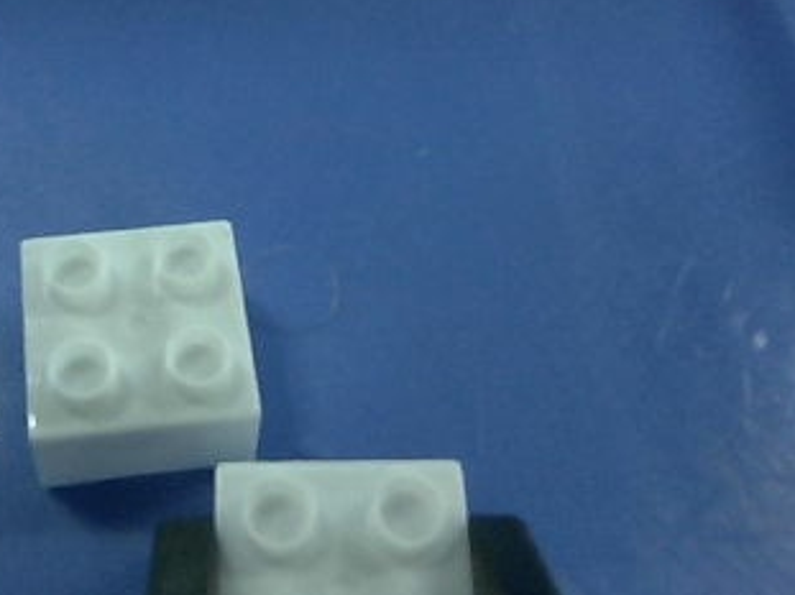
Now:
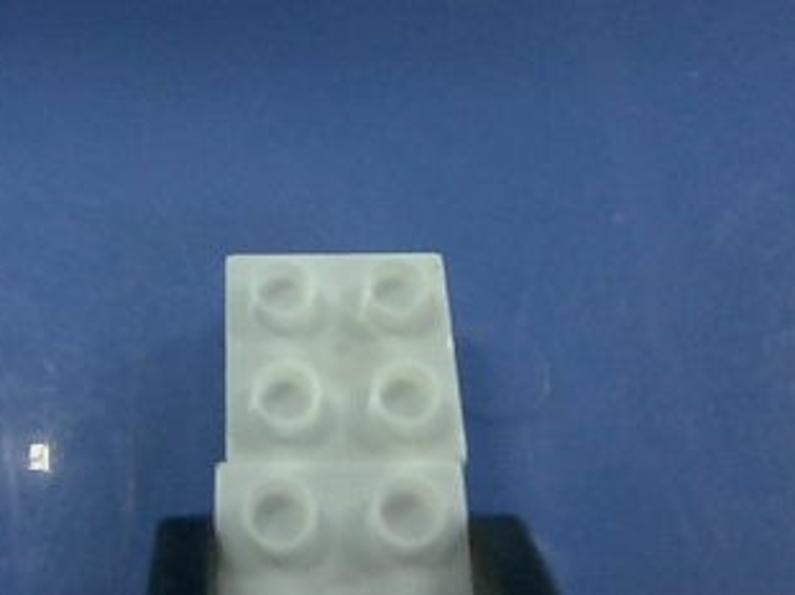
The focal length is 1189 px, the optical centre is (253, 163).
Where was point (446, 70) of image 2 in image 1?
[279, 15]
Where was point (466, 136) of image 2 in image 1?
[291, 78]
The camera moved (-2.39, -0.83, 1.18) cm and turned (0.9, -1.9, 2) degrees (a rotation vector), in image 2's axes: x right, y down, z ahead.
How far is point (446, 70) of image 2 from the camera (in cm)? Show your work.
Same point in image 1: (279, 15)
Lens distortion: small
Without the rotation = (279, 15) rotated by (-0.9, 1.9, -2) degrees = (314, 32)
Shift in x = 314 - 446 = -132 px
Pixels from centre = 314 - 253 = 61 px
Depth = (focal length * move right - pixels from centre * move ahead) / shift = (1189 * (-2.39) - 61 * 1.18) / (-132) = (-2841.71 - 71.98) / (-132) = -2913.69 / (-132) = 22.1 cm
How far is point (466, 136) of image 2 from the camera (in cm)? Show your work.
Same point in image 1: (291, 78)
Lens distortion: small
Without the rotation = (291, 78) rotated by (-0.9, 1.9, -2) degrees = (328, 95)
Shift in x = 328 - 466 = -138 px
Pixels from centre = 328 - 253 = 75 px
Depth = (focal length * move right - pixels from centre * move ahead) / shift = (1189 * (-2.39) - 75 * 1.18) / (-138) = (-2841.71 - 88.5) / (-138) = -2930.21 / (-138) = 21.2 cm
